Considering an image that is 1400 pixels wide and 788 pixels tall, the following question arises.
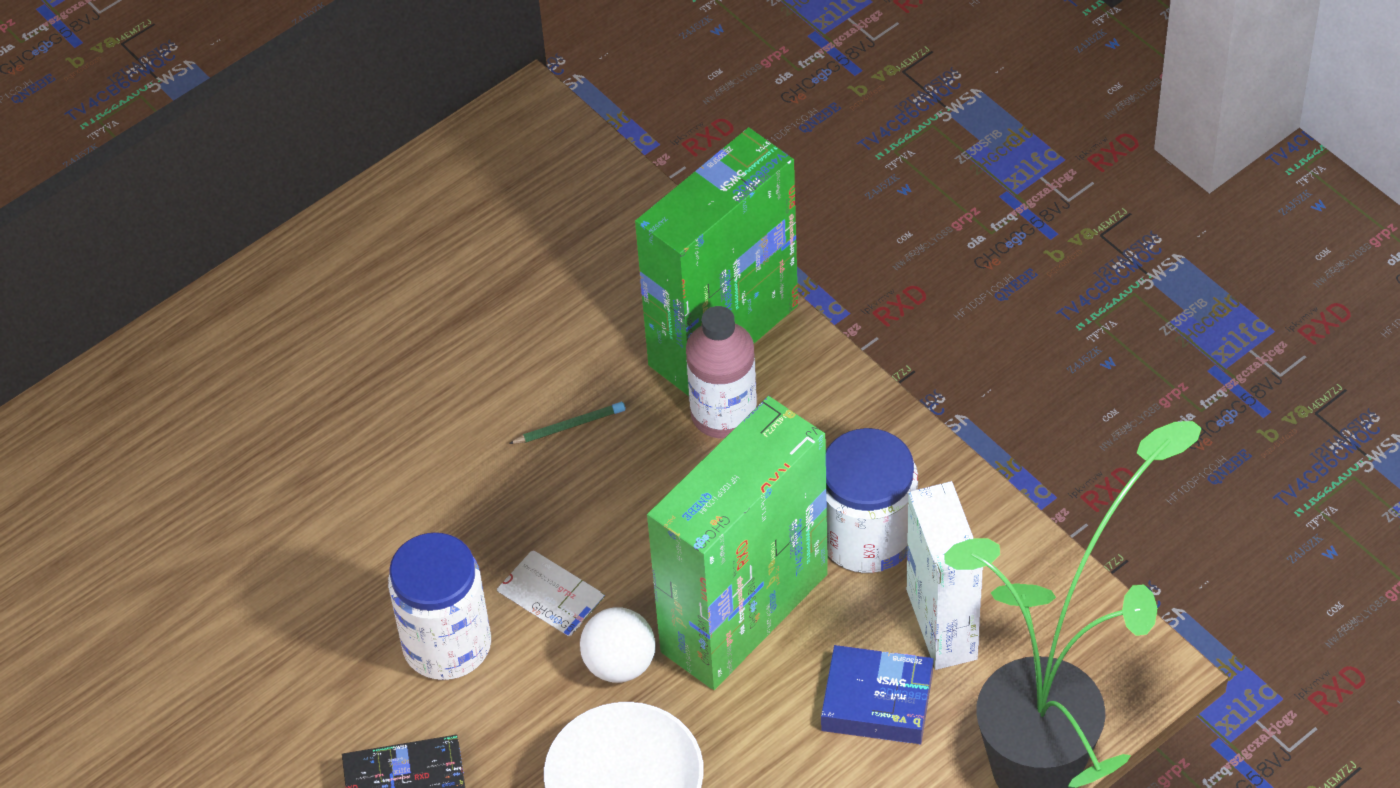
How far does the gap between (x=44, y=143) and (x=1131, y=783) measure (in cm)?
171.4

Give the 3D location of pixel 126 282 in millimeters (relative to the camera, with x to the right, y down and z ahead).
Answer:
(-551, -107, 3140)

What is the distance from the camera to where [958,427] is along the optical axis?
4.074 m

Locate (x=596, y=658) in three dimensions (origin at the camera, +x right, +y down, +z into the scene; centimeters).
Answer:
(-9.1, 23.3, 288.0)

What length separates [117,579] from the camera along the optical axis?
3.009 metres

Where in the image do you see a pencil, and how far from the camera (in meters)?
(570, 423), 3.080 meters

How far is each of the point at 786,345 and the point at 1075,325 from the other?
3.606 feet

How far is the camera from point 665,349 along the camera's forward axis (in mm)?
3074

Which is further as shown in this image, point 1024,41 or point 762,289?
point 1024,41

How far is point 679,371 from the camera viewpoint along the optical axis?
308.2 cm

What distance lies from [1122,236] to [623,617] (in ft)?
5.053

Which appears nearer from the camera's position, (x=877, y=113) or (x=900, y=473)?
(x=900, y=473)

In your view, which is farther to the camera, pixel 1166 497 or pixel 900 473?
pixel 1166 497

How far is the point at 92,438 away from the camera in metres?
3.103

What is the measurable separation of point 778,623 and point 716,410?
8.60 inches

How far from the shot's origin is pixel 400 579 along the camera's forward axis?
2841mm

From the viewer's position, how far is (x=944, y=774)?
9.364ft

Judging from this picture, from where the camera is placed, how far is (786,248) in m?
3.072
